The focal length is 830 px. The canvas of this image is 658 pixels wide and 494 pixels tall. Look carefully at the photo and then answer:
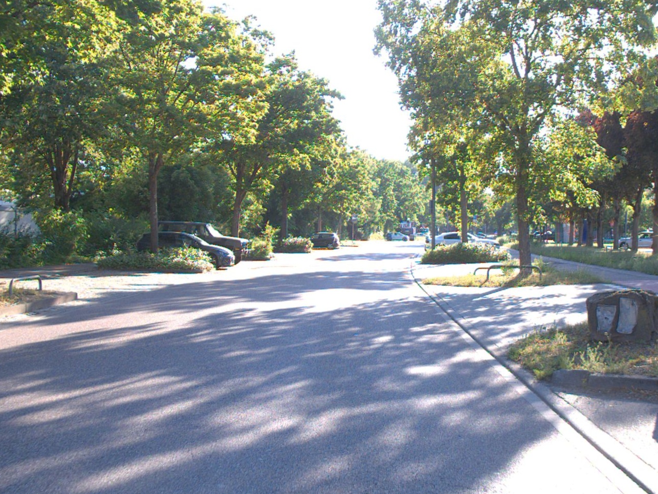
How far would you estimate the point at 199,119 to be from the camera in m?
29.4

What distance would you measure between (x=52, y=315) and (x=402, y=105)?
28.4 metres

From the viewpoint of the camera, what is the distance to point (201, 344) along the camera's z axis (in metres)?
10.7

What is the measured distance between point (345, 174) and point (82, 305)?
2419 inches

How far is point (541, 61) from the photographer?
21654mm

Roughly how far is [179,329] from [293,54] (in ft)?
123

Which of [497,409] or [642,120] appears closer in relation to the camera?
[497,409]

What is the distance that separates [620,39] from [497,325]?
12.7 meters

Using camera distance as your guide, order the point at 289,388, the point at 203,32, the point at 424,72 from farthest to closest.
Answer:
the point at 203,32, the point at 424,72, the point at 289,388

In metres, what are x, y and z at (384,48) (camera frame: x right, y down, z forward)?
(1.60, -5.51, 23.97)

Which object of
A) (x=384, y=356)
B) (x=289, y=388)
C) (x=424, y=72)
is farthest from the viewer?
(x=424, y=72)

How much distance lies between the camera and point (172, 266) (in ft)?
105

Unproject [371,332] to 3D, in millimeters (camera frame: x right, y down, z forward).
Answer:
(620, 1177, 12063)

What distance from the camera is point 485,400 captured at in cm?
742

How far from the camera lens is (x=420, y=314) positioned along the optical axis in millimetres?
14705

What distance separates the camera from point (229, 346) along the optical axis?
1075cm

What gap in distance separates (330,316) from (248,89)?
16656 millimetres

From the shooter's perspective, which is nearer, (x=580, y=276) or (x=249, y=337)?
(x=249, y=337)

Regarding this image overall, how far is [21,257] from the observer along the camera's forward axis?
3174 cm

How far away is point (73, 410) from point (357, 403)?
2.36 m

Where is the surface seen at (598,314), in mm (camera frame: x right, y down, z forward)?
(3339, 803, 10218)

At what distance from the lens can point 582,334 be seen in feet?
36.4

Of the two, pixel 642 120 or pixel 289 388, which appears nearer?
pixel 289 388
